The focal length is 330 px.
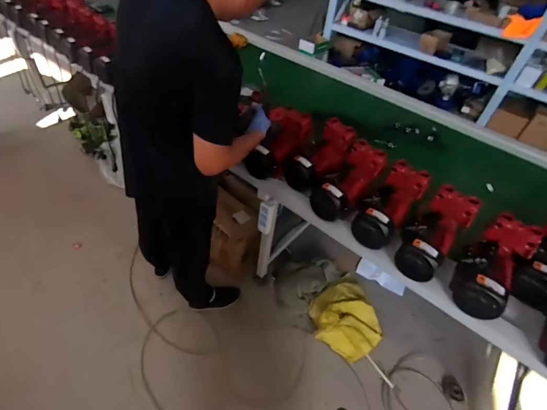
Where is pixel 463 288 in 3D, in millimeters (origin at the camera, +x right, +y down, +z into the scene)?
(487, 213, 846)

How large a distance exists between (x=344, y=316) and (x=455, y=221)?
781 millimetres

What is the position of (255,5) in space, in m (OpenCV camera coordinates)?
(-0.044, -0.482, 0.768)

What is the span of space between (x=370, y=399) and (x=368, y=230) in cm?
81.9

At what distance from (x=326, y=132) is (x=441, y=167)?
774mm

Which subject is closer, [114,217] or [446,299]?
[446,299]

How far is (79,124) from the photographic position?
2152 mm

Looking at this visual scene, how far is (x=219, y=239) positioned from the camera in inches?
62.25

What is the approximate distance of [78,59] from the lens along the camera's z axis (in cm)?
158.6

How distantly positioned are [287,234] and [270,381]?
612 mm

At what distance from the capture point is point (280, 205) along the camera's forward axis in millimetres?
1287

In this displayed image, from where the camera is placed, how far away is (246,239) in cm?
163.3

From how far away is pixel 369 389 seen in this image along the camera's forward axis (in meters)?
1.405

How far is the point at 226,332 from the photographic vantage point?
145.6cm

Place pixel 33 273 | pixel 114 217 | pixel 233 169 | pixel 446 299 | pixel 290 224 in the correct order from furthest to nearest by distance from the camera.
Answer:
pixel 114 217, pixel 33 273, pixel 290 224, pixel 233 169, pixel 446 299

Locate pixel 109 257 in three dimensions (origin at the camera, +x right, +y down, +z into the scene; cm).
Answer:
(-89.8, 28.8, 178.2)

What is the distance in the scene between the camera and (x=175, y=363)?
1.386 m

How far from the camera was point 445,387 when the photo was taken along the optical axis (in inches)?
55.26

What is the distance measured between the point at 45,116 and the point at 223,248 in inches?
72.07

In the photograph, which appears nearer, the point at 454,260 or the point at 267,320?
the point at 454,260

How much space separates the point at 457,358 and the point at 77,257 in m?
2.018

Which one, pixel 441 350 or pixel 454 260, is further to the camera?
pixel 441 350

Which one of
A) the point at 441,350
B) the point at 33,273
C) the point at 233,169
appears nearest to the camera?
the point at 233,169
